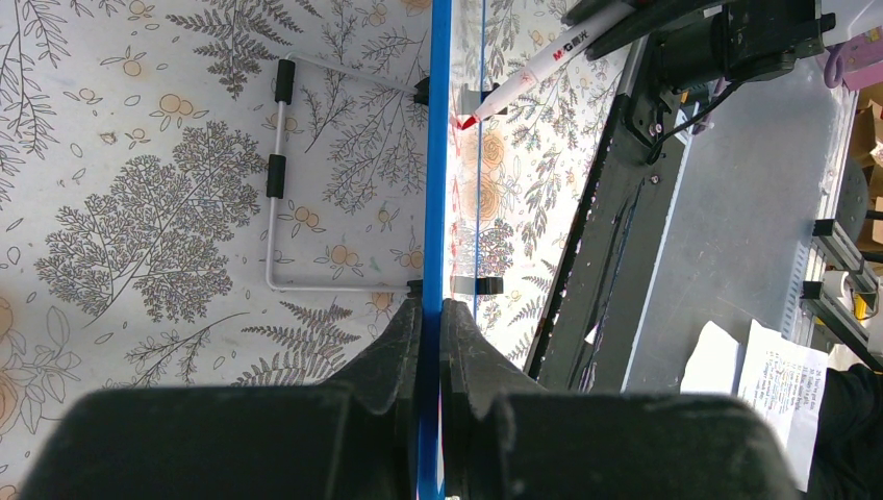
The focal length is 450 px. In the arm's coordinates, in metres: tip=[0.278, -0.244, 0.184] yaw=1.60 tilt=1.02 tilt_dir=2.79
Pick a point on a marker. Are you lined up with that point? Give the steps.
Marker: at (583, 33)
Going straight down, the gripper lands at: (305, 291)
Offset right in the picture: about 0.056 m
Offset up in the picture: about 0.103 m
Picture right, in the arm's axes = (cos(yaw), sin(yaw)) = (cos(1.60), sin(1.60)) = (-0.029, 1.000)
Picture up, in the arm's axes = (-sin(yaw), cos(yaw)) = (-1.000, -0.029)
Move = offset right * picture right + offset up * picture up = 0.056 * (-0.029, 1.000) + 0.103 * (-1.000, -0.029) = (-0.105, 0.053) m
Target = tip + move = (0.278, -0.244) + (-0.105, 0.053) = (0.173, -0.191) m
Distance to move = sqrt((-0.105)^2 + 0.053^2) = 0.118 m
Lined up (within 0.02 m)? 0.118 >= 0.02, so no
